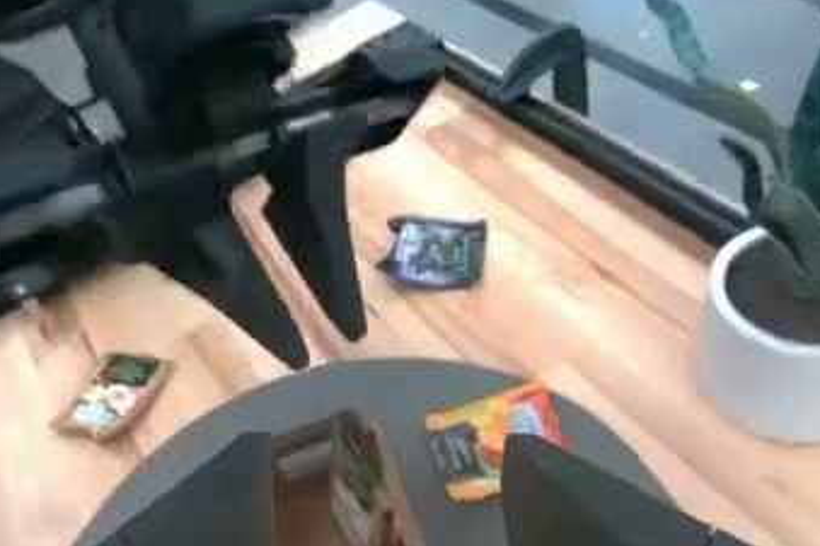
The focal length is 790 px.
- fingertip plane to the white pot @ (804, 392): 25.2cm
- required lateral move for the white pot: Right
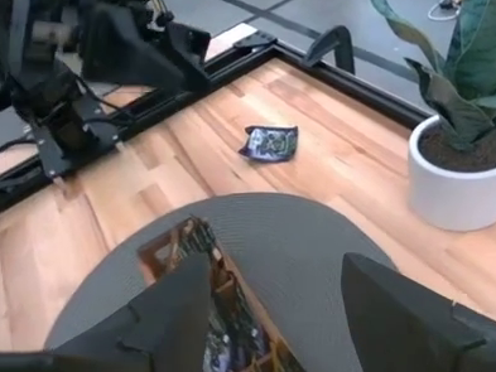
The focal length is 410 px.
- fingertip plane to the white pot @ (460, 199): 24.7cm
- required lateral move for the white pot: Right
